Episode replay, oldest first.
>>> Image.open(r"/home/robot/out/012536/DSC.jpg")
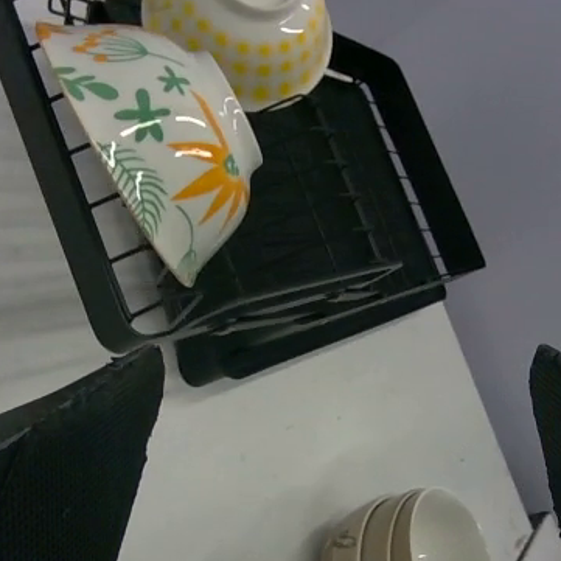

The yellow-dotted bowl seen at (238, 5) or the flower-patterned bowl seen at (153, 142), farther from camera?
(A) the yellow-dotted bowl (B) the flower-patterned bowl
A
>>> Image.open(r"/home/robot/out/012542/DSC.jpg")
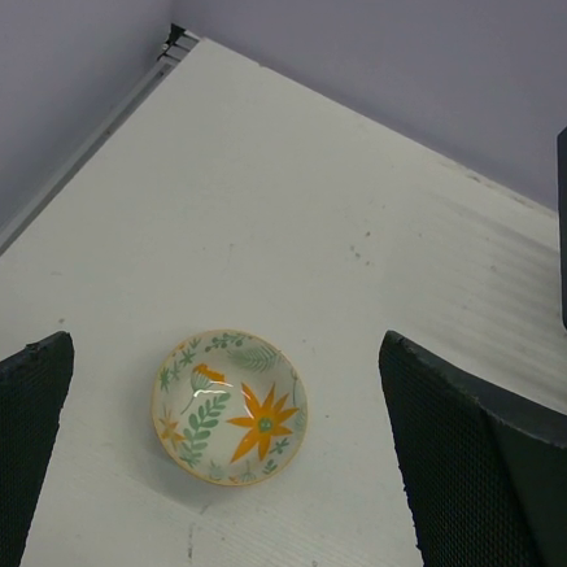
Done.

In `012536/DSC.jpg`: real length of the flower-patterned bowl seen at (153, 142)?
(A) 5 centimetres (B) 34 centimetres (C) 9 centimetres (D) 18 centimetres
C
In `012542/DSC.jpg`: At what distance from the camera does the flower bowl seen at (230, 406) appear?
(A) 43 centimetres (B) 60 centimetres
A
